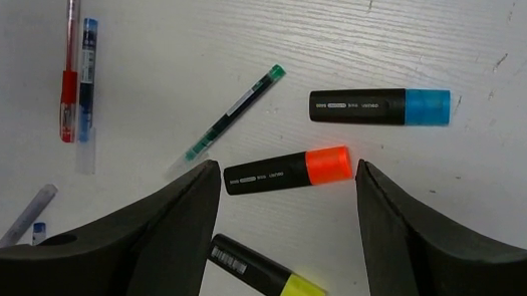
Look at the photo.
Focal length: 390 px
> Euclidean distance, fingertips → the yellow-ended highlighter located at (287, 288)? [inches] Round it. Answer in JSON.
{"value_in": 8}
